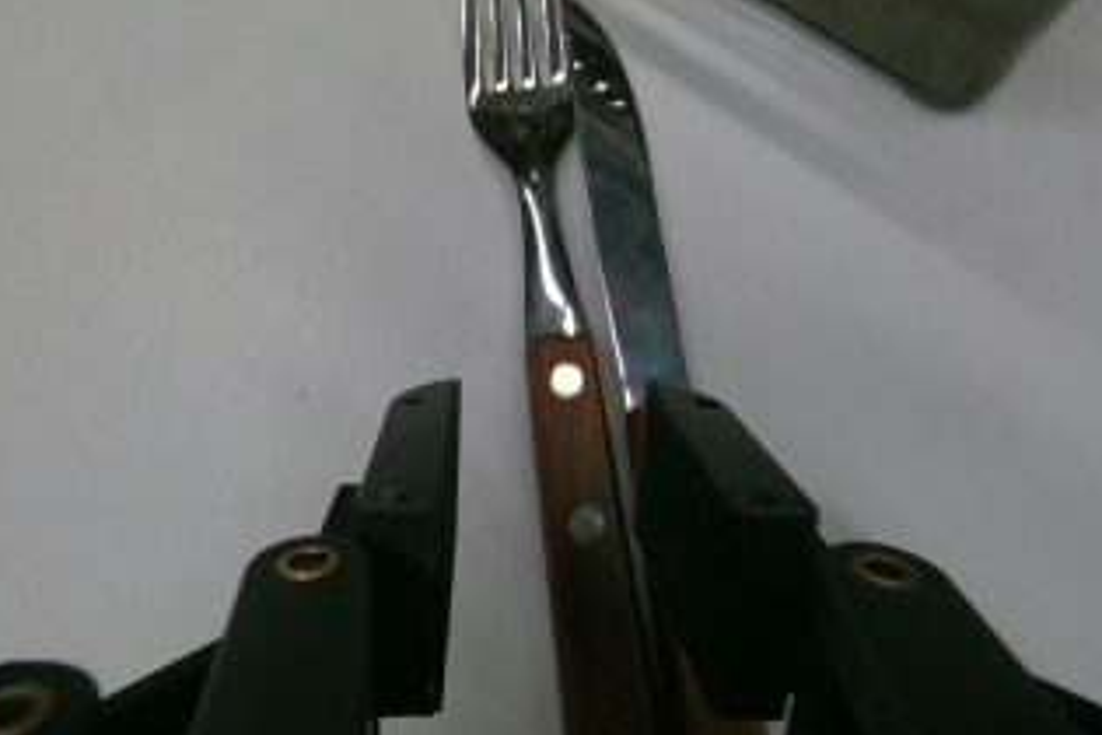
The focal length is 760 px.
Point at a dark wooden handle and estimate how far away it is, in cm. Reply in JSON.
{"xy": [613, 733], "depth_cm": 10.1}
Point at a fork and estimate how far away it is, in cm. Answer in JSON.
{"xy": [519, 82], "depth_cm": 17.4}
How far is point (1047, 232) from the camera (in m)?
0.159
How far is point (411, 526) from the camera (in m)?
0.072
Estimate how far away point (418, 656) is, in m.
0.072
